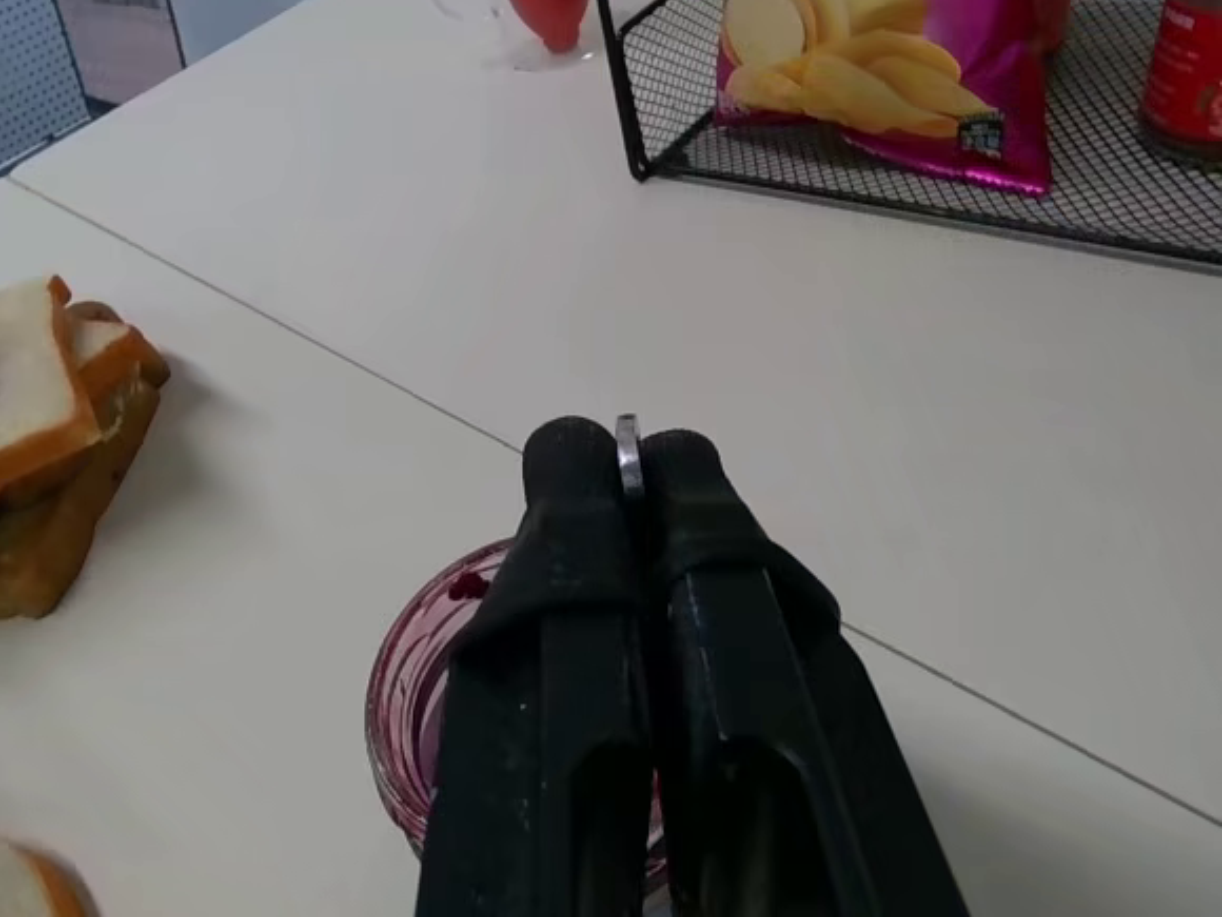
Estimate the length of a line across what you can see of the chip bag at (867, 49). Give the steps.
Actual size ≈ 11.0 cm
Endpoints: (719, 49), (1033, 49)
Apparent size = 1033 - 719 = 314 px
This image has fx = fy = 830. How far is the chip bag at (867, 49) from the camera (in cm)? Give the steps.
Distance from the camera = focal length * actual size / apparent size = 830 * 11.0 / 314 = 29.1 cm
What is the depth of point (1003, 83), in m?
0.27
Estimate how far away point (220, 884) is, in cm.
19.5
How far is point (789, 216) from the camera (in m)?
0.32
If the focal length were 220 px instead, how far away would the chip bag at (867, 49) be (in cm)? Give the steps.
Distance from the camera = focal length * actual size / apparent size = 220 * 11.0 / 314 = 7.7 cm
